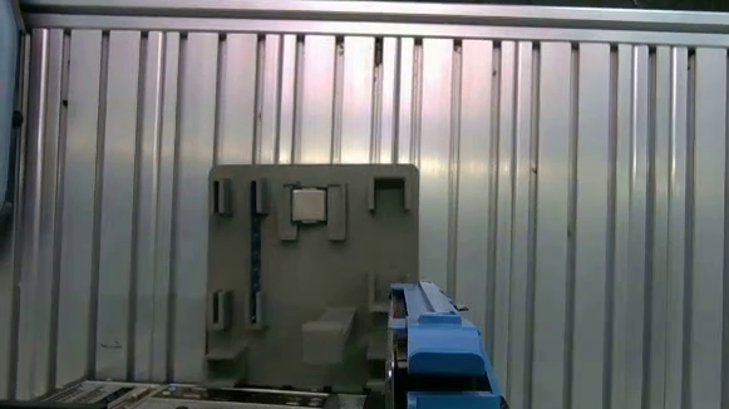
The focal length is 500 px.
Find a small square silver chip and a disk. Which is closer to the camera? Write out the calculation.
Small square silver chip: pixel (308, 207), depth ≈ 48.4 cm
Disk: pixel (436, 383), depth ≈ 11.8 cm
Compare the depths: 11.8 < 48.4
Closer: disk
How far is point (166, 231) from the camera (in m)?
0.501
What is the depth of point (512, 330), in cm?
49.8
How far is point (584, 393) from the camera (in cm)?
49.6
